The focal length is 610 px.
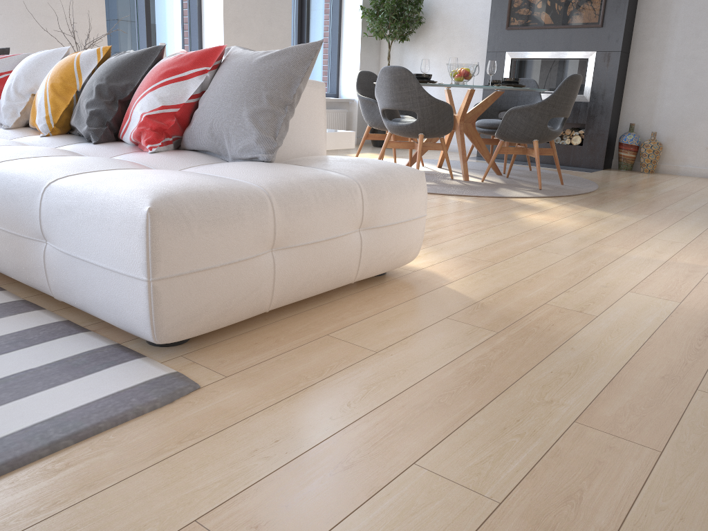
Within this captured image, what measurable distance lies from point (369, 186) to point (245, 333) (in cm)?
67

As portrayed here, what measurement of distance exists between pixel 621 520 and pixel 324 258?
1142 mm

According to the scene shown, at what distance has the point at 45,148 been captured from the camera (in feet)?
7.32

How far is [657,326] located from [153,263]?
1.55 m

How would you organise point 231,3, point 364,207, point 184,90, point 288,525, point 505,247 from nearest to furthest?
1. point 288,525
2. point 364,207
3. point 184,90
4. point 505,247
5. point 231,3

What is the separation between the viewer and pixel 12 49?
4759 millimetres

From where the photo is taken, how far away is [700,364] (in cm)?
169

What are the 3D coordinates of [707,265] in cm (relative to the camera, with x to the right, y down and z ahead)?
(159, 0, 276)

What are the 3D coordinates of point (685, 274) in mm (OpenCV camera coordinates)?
(1407, 37, 2603)

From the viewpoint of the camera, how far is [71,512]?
39.4 inches

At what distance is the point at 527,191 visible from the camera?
472cm

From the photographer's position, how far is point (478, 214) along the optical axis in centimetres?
373

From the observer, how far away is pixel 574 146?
669 centimetres

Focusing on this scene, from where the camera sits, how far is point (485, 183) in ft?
16.5

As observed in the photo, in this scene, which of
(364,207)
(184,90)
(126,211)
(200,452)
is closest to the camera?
(200,452)

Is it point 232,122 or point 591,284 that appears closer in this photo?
point 232,122

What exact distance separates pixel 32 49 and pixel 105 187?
4093 millimetres

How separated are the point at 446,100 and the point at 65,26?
10.9 feet

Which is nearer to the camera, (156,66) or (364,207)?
(364,207)

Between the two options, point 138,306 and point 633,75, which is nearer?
point 138,306

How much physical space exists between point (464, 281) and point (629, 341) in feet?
2.25

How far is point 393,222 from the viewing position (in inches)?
86.1

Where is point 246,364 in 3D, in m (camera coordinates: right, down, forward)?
(-0.27, 0.25, 1.56)
